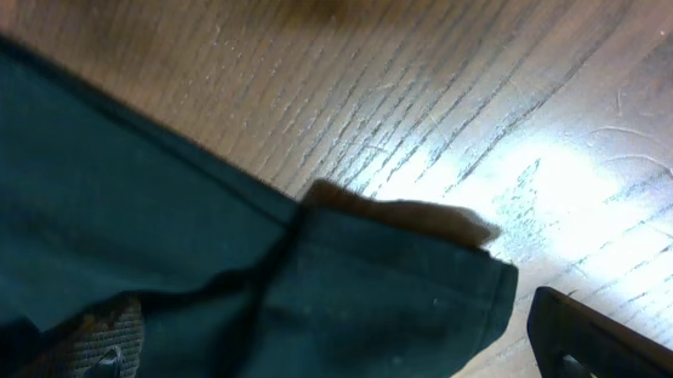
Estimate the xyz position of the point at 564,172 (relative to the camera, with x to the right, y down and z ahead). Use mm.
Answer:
(89, -6, 154)

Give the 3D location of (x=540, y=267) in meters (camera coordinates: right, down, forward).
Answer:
(0.091, 0.035, 0.177)

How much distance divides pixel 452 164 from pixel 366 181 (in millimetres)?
34

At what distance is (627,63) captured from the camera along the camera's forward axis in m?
0.13

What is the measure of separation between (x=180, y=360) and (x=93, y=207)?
0.08 m

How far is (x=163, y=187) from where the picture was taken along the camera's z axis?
165mm

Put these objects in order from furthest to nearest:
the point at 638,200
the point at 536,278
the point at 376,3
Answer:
the point at 536,278, the point at 638,200, the point at 376,3

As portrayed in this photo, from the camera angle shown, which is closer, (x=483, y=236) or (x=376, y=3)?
(x=376, y=3)

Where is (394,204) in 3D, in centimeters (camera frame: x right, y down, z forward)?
(2.4, 0.6, 16.4)

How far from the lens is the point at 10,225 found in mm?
169

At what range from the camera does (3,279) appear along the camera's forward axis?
0.18 meters

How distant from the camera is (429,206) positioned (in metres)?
0.16

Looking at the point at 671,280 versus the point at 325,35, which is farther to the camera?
the point at 671,280

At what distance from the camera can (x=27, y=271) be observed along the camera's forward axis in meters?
0.18

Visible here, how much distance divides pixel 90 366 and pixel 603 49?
6.72 inches

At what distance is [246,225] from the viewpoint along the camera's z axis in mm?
171

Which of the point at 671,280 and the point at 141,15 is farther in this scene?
the point at 671,280

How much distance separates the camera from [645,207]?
0.524 feet

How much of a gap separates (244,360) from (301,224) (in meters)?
0.07

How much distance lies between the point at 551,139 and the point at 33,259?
0.739 feet

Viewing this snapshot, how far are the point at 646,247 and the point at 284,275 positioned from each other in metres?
0.16

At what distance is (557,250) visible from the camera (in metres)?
0.17

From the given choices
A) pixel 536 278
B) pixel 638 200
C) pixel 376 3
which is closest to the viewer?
pixel 376 3
